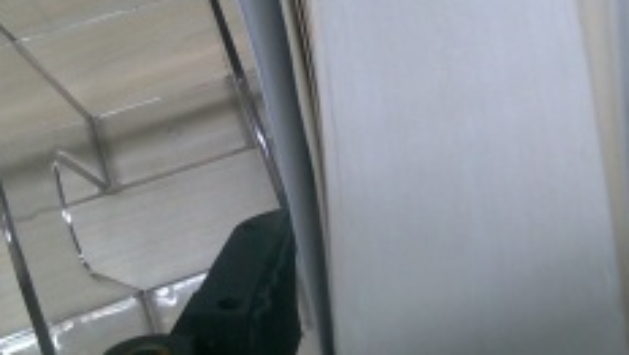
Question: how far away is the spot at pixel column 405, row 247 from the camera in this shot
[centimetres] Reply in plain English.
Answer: The distance from the camera to the spot at pixel column 405, row 247 is 6.8 cm.

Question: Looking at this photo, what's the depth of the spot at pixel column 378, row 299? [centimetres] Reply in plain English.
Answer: The spot at pixel column 378, row 299 is at a depth of 6.8 cm.

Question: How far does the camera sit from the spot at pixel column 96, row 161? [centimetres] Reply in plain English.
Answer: From the viewpoint of this photo, the spot at pixel column 96, row 161 is 31.2 cm away.

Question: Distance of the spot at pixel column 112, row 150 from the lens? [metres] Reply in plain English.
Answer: From where the picture was taken, the spot at pixel column 112, row 150 is about 0.314 m away.

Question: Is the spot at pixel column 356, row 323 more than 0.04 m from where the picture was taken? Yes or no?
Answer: yes

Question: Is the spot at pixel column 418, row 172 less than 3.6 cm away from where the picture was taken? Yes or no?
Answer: no

